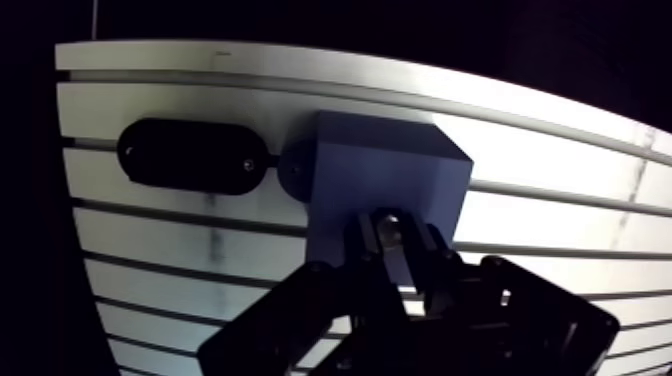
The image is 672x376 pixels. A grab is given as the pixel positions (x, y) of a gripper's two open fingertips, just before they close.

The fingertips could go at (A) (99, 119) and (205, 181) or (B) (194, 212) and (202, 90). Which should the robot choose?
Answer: B

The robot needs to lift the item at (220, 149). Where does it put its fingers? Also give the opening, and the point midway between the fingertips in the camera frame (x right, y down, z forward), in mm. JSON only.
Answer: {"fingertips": [[193, 104], [193, 199]], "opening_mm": 66, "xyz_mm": [-84, -25, 240]}

